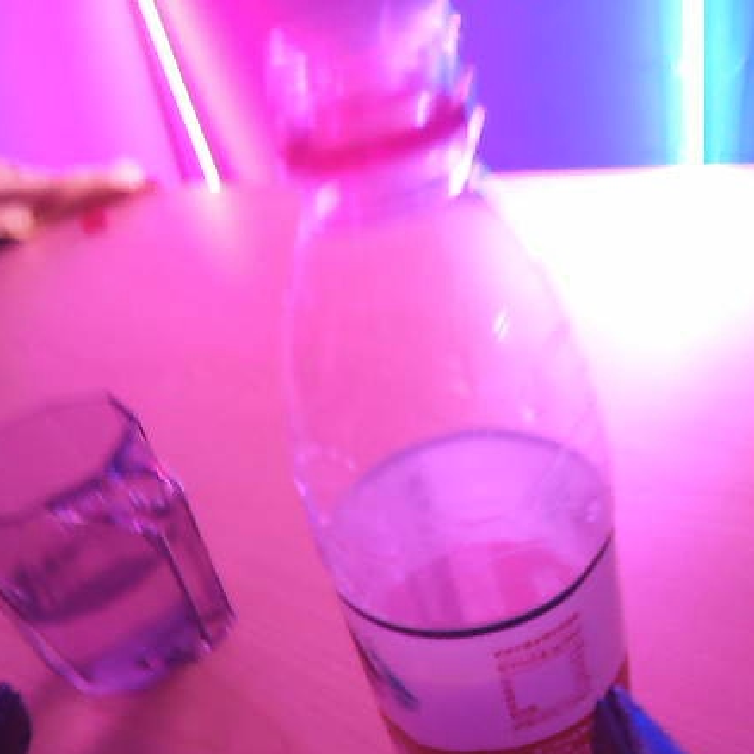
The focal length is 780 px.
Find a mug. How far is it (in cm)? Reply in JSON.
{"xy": [86, 543], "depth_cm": 27.7}
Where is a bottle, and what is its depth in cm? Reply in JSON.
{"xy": [463, 515], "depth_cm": 14.8}
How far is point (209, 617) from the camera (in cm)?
33.2
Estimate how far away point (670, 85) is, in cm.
174.1
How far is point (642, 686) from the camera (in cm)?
27.7
